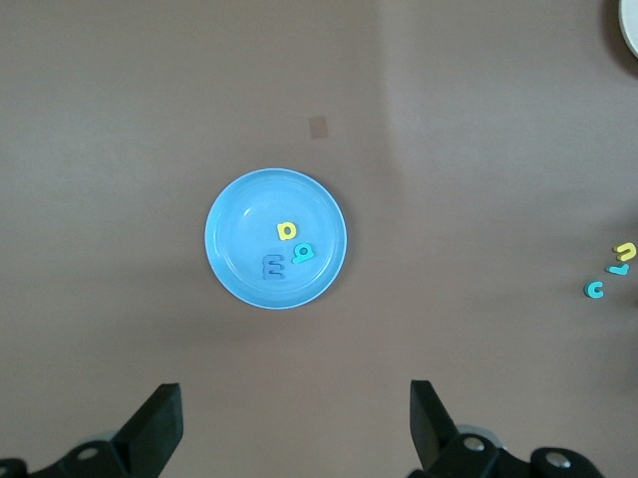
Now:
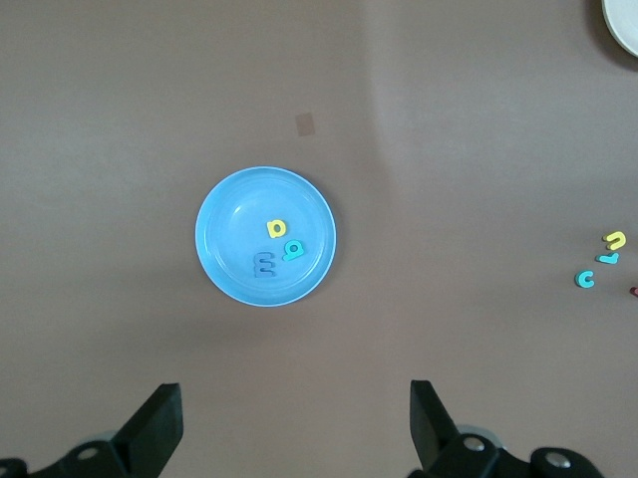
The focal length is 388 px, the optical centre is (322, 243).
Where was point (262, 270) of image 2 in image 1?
[271, 272]
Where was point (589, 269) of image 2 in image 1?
[599, 279]
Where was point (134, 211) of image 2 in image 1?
[143, 210]
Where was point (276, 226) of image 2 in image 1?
[286, 228]
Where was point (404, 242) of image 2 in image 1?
[414, 248]
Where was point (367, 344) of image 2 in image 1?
[374, 349]
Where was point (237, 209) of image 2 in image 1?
[248, 210]
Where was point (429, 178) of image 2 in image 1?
[441, 184]
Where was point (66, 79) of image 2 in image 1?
[79, 75]
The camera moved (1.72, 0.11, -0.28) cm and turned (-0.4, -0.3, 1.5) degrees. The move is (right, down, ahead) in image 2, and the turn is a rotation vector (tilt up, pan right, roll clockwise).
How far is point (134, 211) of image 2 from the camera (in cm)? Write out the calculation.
Same point in image 1: (143, 210)
Lens distortion: small
With the camera's turn undone = (143, 210) rotated by (0.4, 0.3, -1.5) degrees = (145, 212)
Parallax in x = 145 - 134 = 11 px
Pixels from centre = 145 - 322 = -177 px
Depth = (focal length · move right - pixels from centre · move ahead) / parallax = (388 · 1.72 - (-177) · (-0.28)) / 11 = (667.36 - 49.56) / 11 = 617.8 / 11 = 56.2 cm
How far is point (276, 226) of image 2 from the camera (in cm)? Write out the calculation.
Same point in image 1: (286, 228)
Lens distortion: small
With the camera's turn undone = (286, 228) rotated by (0.4, 0.3, -1.5) degrees = (288, 226)
Parallax in x = 288 - 276 = 12 px
Pixels from centre = 288 - 322 = -34 px
Depth = (focal length · move right - pixels from centre · move ahead) / parallax = (388 · 1.72 - (-34) · (-0.28)) / 12 = (667.36 - 9.52) / 12 = 657.84 / 12 = 54.8 cm
